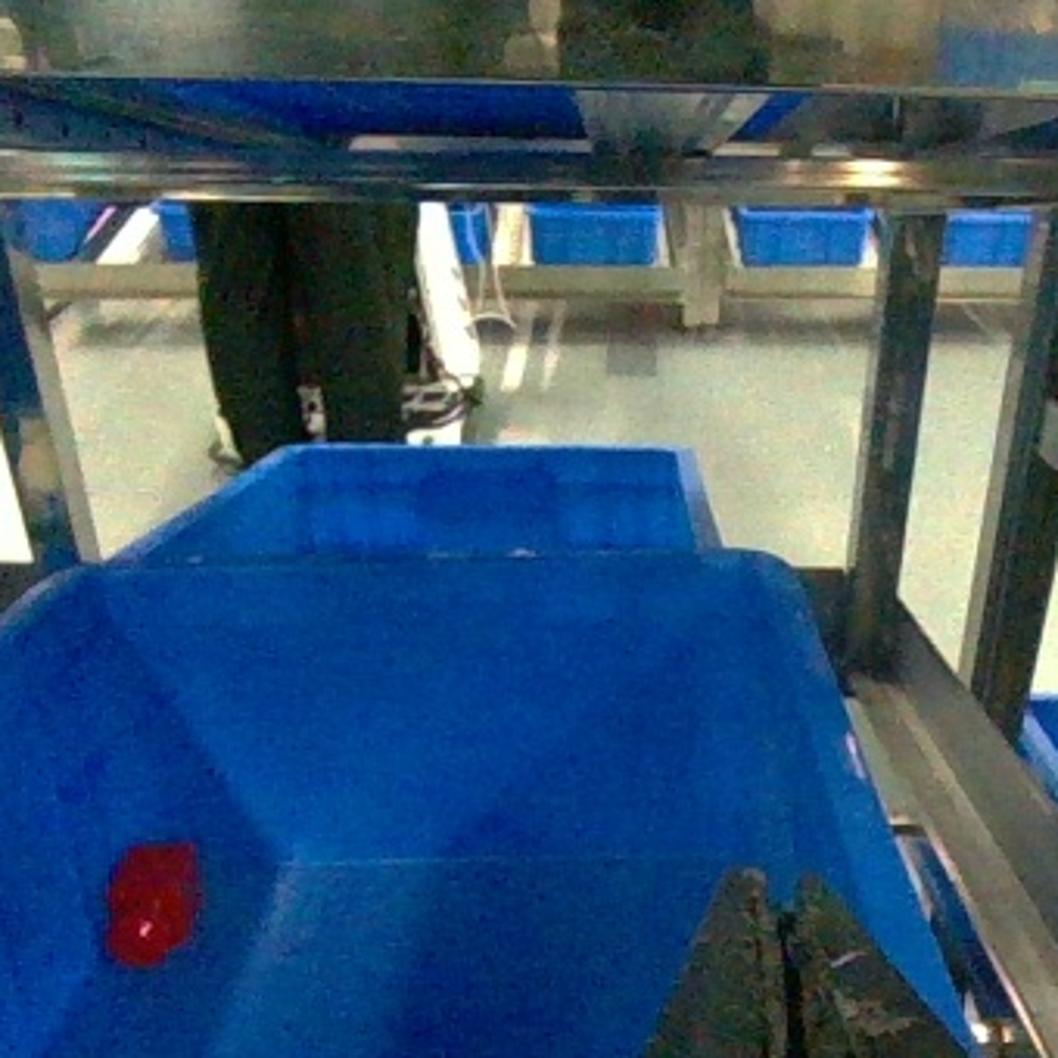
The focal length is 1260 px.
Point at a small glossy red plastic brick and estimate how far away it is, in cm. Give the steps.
Position in the image: (157, 879)
Opposite edges: (154, 844), (154, 966)
Apparent size = 966 − 844 = 122 px
Actual size ≈ 5.4 cm
Distance = focal length × actual size ÷ apparent size = 1260 × 5.4 ÷ 122 = 55.8 cm
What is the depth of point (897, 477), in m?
1.007
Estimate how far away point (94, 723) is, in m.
0.551
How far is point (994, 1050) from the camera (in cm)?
60.7
